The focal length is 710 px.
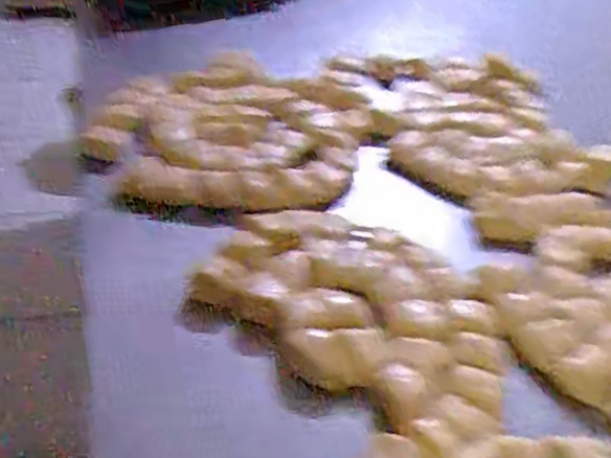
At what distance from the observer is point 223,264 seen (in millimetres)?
659

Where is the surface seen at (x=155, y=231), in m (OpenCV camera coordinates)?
(-0.147, 0.003, 0.688)

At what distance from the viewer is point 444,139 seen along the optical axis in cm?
84.4

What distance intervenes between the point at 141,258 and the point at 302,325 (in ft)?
0.56

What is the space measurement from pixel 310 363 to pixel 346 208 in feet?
0.72

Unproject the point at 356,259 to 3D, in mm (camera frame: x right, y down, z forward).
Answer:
(49, 30, 694)

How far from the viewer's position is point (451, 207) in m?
0.80

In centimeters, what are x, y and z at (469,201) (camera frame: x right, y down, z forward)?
(18.4, -3.1, 80.7)

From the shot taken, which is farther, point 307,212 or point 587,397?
point 307,212

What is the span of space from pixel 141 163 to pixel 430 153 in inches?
12.76

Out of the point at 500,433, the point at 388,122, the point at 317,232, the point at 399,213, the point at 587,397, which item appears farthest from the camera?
the point at 388,122

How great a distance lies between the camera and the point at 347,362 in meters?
0.59

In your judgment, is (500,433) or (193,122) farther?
(193,122)

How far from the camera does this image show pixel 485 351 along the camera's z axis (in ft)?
1.99

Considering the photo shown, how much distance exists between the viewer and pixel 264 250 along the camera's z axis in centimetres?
67.5

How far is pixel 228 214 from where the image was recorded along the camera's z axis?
0.72 meters

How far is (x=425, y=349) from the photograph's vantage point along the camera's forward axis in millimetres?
595

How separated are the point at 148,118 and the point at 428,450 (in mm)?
486

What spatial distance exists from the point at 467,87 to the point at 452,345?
0.49 m

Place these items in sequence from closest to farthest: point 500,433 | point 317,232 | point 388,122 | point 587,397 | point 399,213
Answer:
point 500,433 < point 587,397 < point 317,232 < point 399,213 < point 388,122

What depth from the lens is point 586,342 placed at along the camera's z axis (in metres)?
0.64

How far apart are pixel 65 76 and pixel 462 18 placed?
63.6 cm

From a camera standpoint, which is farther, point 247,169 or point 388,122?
point 388,122
